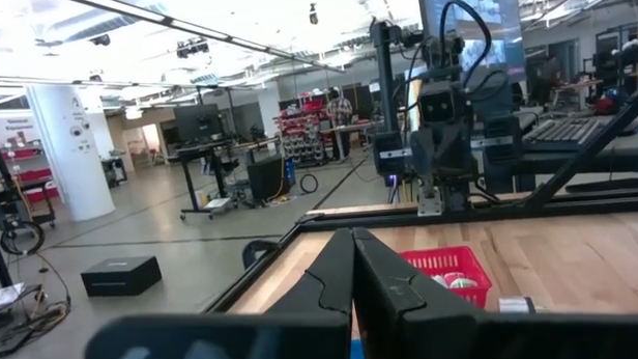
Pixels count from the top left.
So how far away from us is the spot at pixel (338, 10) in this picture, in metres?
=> I'd say 4.938 metres.
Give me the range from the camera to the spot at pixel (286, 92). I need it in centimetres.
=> Close to 549.0 centimetres.
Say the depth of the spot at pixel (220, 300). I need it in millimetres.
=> That's 529 millimetres.
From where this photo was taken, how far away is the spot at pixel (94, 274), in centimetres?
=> Somewhere near 265.8 centimetres.
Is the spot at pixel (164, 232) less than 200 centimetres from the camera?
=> nope
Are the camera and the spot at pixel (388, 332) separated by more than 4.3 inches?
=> nope
